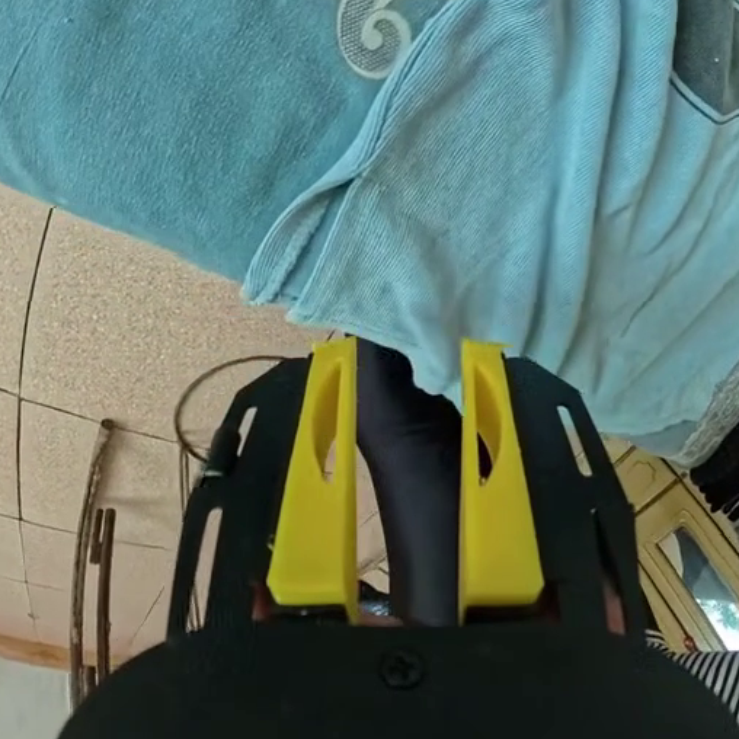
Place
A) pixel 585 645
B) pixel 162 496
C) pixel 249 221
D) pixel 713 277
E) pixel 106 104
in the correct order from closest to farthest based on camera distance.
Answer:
pixel 585 645
pixel 106 104
pixel 249 221
pixel 713 277
pixel 162 496

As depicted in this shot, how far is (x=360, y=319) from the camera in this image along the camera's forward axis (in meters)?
0.232

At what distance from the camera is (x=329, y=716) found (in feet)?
0.142

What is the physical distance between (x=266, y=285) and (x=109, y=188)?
0.298 feet

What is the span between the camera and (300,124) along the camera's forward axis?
157 mm

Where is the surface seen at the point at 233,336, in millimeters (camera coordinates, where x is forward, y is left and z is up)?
(834, 286, 67)

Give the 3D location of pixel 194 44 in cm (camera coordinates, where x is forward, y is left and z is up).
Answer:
(12.3, 7.2, 12.6)

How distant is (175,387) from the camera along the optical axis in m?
0.873

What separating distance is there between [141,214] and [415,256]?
0.137m

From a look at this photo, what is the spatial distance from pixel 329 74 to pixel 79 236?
2.233 ft

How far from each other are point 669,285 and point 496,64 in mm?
265

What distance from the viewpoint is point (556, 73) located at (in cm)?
15.8

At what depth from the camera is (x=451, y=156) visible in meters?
0.181

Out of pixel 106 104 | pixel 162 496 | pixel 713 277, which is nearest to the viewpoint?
pixel 106 104

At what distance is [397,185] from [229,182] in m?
0.077

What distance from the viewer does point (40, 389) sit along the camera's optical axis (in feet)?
2.526

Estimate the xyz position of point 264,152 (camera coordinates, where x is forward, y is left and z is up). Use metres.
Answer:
(0.160, 0.047, 0.093)

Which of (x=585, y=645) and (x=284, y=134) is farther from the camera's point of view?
(x=284, y=134)

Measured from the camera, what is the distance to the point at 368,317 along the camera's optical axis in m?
0.232

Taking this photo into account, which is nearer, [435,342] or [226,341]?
[435,342]

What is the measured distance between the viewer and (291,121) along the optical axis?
0.155m

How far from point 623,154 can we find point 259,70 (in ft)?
0.657

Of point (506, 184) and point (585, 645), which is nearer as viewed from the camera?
point (585, 645)
